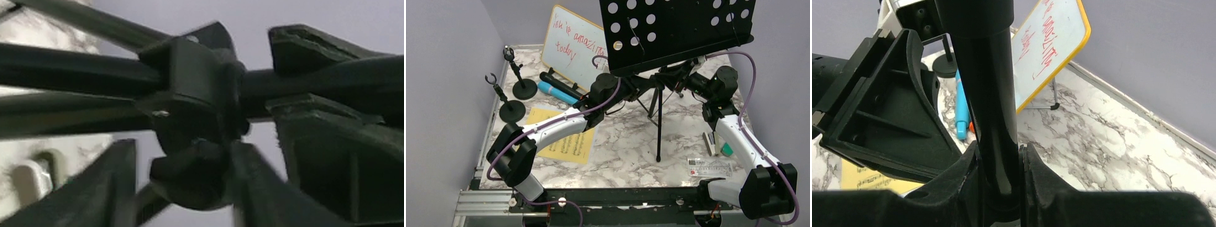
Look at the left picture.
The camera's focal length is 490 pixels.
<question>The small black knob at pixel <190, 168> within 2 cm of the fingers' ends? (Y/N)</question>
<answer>Y</answer>
